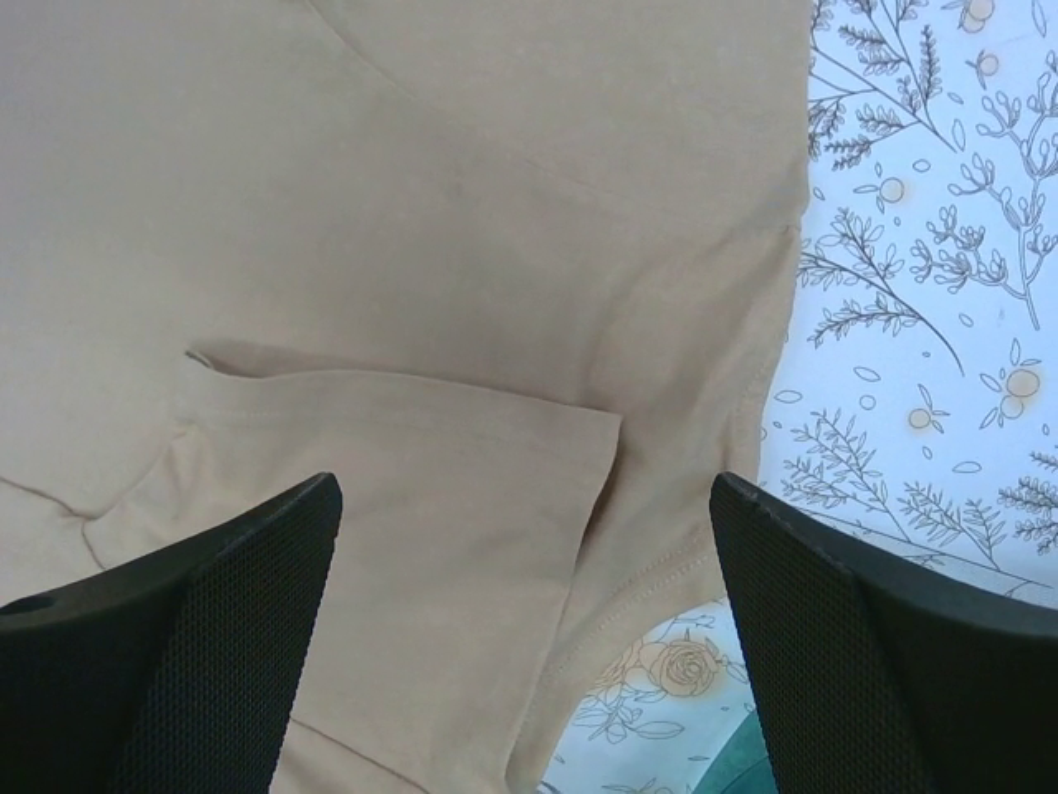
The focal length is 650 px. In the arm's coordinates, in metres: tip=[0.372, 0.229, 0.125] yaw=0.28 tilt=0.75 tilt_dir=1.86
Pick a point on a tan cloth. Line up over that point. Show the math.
Tan cloth: pixel (513, 199)
Spot straight below the gripper: (530, 420)
Offset right in the image ≈ -0.006 m
Offset up in the image ≈ 0.084 m
Image right, in the arm's axes = (cos(yaw), sin(yaw)) = (cos(0.28), sin(0.28)) = (0.961, 0.276)
Image up, in the arm's axes = (-sin(yaw), cos(yaw)) = (-0.276, 0.961)
Move = offset right × image right + offset up × image up = -0.006 × (0.961, 0.276) + 0.084 × (-0.276, 0.961) = (-0.029, 0.079) m
Target = tip + move = (0.372, 0.229) + (-0.029, 0.079) = (0.343, 0.308) m
Length of the move = √((-0.029)² + 0.079²) = 0.084 m
Lined up already (within 0.02 m)? 0.084 ≥ 0.02, so no
